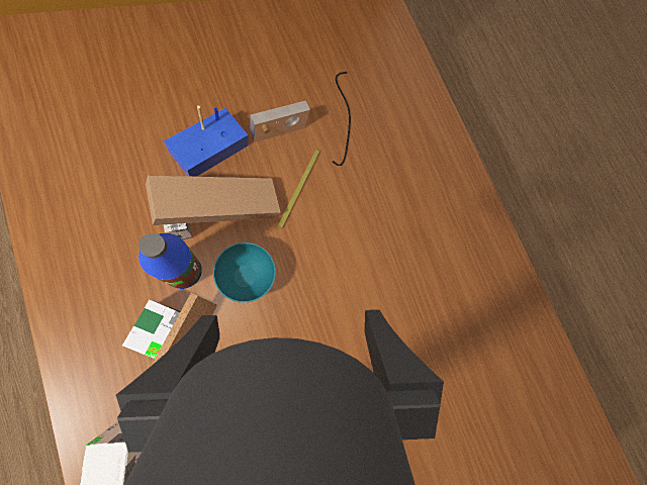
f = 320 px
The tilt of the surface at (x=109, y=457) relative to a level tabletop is 0 degrees.
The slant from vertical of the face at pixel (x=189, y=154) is 90 degrees.
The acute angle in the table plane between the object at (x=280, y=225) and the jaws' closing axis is 65 degrees.
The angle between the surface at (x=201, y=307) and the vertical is 24 degrees.
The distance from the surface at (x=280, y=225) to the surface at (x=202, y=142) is 22.0 cm.
